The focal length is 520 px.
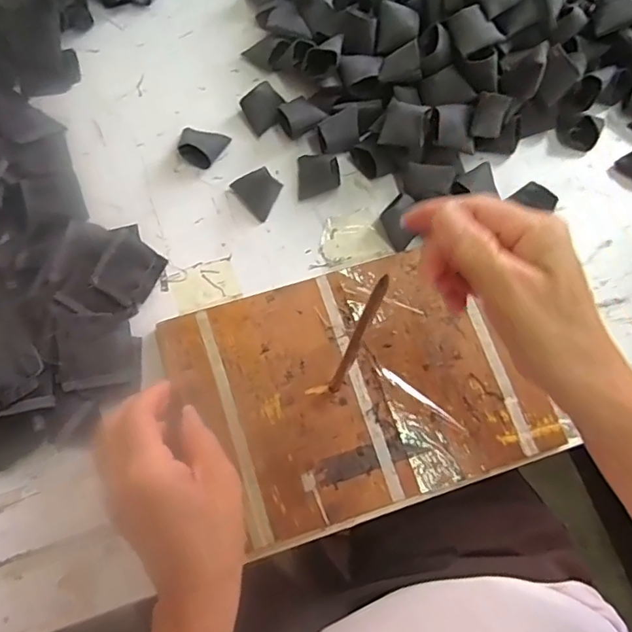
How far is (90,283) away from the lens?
391 mm

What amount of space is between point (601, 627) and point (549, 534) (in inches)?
2.81

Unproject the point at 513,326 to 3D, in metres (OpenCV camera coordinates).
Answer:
(0.096, 0.004, 0.266)

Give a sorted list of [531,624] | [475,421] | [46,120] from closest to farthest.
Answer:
[531,624], [475,421], [46,120]

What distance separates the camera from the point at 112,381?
0.395 meters

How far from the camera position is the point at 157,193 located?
0.455 meters

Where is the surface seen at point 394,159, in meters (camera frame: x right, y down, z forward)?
(0.068, -0.138, 0.456)

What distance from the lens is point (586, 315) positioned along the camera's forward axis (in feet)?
0.863

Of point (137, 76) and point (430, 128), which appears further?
point (137, 76)

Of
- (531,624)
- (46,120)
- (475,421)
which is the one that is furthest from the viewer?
(46,120)

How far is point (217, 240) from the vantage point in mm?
448

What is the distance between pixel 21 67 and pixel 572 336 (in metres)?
0.520

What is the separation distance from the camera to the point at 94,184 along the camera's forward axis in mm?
450

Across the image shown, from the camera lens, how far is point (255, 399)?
401mm

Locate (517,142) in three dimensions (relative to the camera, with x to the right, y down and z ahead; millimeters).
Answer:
(185, -161, 488)

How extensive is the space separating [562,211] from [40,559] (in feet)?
1.680

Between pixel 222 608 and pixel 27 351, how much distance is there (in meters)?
0.214

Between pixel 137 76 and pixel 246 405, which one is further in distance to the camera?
pixel 137 76

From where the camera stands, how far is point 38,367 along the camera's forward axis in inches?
14.30

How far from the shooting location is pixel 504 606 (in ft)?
1.211

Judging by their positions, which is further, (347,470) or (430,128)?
(430,128)

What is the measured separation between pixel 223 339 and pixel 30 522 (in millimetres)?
193

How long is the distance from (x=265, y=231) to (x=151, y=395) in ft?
0.647
